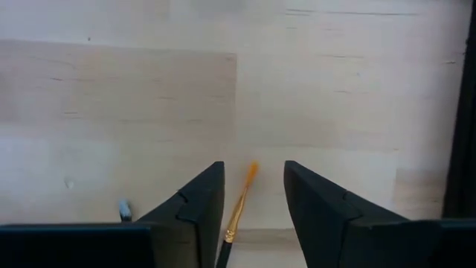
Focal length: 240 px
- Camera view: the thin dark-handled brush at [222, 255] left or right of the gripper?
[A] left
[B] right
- A
